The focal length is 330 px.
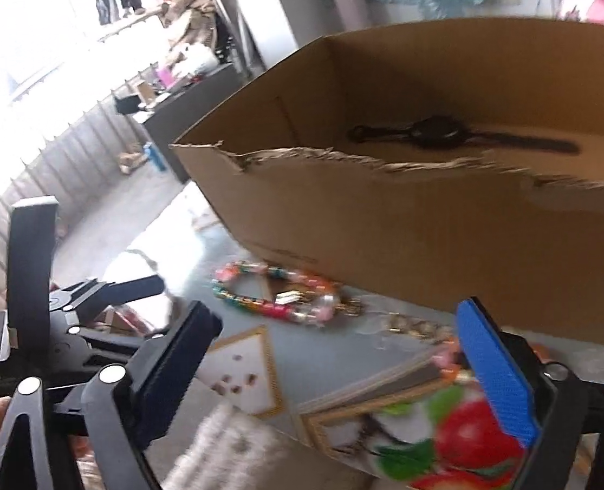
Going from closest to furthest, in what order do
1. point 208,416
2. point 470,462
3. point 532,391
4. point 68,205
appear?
point 532,391
point 470,462
point 208,416
point 68,205

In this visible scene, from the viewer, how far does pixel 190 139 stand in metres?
0.220

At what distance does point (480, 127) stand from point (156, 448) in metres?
0.372

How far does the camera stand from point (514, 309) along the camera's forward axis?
0.428ft

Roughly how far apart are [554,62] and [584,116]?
0.053m

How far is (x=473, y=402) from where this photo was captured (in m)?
0.127

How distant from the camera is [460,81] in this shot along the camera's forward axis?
239 millimetres

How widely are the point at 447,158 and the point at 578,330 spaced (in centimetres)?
17.6

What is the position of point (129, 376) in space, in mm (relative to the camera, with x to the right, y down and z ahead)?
(-44, 33, 71)

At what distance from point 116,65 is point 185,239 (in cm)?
264.5

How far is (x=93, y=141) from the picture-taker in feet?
6.991

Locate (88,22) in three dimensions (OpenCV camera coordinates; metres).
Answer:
(-1.725, -1.632, 1.732)

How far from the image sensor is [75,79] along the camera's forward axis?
186.5 centimetres

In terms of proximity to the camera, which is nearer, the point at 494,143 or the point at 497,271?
the point at 497,271

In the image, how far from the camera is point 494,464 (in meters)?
0.102

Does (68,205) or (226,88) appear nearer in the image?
(226,88)

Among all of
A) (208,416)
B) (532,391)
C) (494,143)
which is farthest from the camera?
(494,143)

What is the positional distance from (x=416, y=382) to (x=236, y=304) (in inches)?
5.48

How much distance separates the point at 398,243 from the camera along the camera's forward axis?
141 millimetres

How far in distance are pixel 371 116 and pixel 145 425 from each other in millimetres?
336

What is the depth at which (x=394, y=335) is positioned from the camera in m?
0.173

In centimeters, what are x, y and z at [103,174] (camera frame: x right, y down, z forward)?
(-159.0, -51.4, 225.2)

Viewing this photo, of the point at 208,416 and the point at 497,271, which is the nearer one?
the point at 497,271
